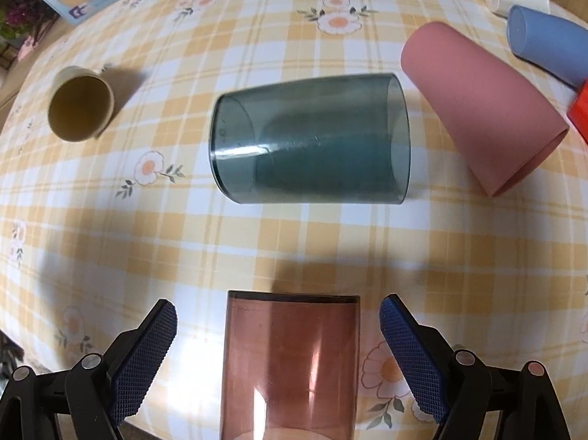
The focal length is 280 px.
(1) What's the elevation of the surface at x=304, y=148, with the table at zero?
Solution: 58 millimetres
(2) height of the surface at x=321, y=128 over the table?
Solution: 62 millimetres
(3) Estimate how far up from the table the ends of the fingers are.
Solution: 35 millimetres
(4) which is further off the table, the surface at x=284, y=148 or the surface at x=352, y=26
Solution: the surface at x=284, y=148
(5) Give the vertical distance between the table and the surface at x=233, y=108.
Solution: 62 millimetres
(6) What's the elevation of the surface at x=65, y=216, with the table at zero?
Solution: 0 millimetres
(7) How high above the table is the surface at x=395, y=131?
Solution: 64 millimetres
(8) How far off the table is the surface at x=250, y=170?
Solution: 52 millimetres
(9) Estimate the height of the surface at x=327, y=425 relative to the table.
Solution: 61 millimetres
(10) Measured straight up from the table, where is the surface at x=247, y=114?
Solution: 63 millimetres
